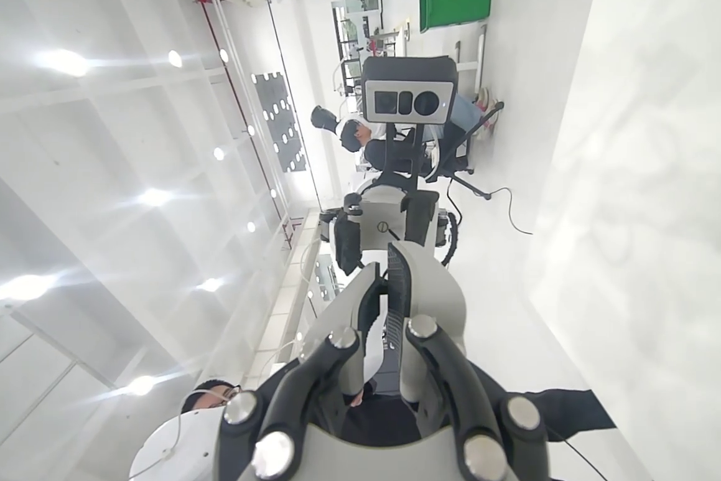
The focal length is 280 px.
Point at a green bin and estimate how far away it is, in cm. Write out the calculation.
Location: (454, 5)
Opposite edges: (419, 8), (490, 6)
Size in pixels = √((490 − 419)² + (8 − 6)²) = 71 px
Real size ≈ 49.0 cm
Distance from the camera = focal length × real size / size in pixels = 280 × 49.0 / 71 = 193.2 cm
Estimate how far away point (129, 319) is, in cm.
356.8
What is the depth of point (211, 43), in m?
5.208
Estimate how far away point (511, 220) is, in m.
1.978
